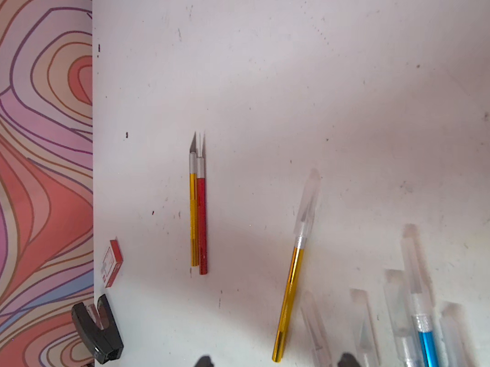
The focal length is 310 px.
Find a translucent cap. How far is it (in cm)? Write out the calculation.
Pixel: (312, 185)
Edges: (300, 238), (317, 170)
Size in the image = √((317 − 300)² + (238 − 170)²) = 70 px
Physical size ≈ 5.1 cm
Depth = focal length × physical size ÷ size in the image = 310 × 5.1 ÷ 70 = 22.6 cm
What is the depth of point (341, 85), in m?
0.219
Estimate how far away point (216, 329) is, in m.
0.316
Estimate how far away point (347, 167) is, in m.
0.215
